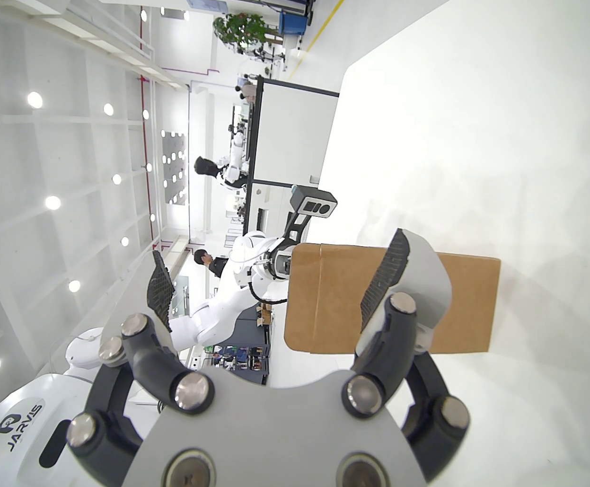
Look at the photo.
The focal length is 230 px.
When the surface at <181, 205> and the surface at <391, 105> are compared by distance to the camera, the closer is the surface at <391, 105>.
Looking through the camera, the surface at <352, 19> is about 201.1cm away.
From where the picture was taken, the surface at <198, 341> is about 53.1cm away.
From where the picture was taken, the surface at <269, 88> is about 76.2cm away.
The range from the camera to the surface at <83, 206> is 426.6cm.
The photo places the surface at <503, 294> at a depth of 18.1cm.
